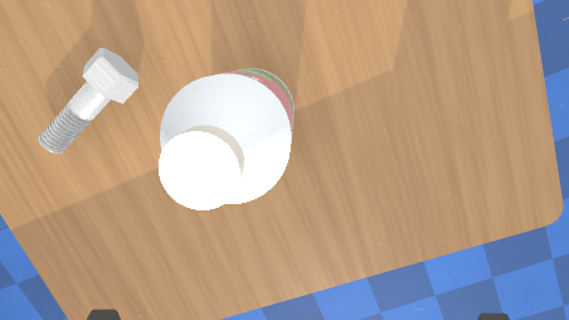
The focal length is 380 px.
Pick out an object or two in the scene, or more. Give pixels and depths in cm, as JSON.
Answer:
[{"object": "bottle", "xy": [213, 153], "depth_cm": 13.6}, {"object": "bolt", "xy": [91, 98], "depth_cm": 27.0}]

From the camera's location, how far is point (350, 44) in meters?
0.278

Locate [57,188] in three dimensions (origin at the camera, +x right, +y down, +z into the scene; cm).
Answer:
(-19.1, 2.4, 31.6)

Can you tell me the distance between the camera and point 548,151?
29.1 centimetres

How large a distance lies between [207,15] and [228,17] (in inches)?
0.60

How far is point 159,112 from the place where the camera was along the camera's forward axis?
0.296m

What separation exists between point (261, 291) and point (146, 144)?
162mm

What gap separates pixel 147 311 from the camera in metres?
0.345

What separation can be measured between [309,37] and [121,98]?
142 mm

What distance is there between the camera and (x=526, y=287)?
1.065 ft

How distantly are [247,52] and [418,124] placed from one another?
13.9 centimetres

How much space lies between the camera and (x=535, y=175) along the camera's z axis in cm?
29.6

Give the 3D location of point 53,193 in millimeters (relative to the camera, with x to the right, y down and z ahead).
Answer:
(-195, 29, 318)

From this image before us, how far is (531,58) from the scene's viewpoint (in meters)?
0.275

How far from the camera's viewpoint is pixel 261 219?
316mm
